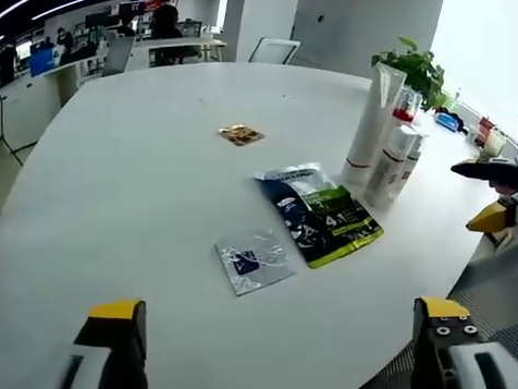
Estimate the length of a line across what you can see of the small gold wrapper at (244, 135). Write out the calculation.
Real size ≈ 7.7 cm
Opposite edges: (221, 135), (262, 135)
Apparent size = 262 - 221 = 41 px
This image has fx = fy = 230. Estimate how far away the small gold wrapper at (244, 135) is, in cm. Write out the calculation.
Distance = focal length × real size / apparent size = 230 × 7.7 / 41 = 43.2 cm
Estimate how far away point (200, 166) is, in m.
0.323
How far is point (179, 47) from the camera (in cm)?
242.7
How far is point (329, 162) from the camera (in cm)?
38.7
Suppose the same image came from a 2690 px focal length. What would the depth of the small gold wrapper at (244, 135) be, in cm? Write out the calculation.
Distance = focal length × real size / apparent size = 2690 × 7.7 / 41 = 505.2 cm
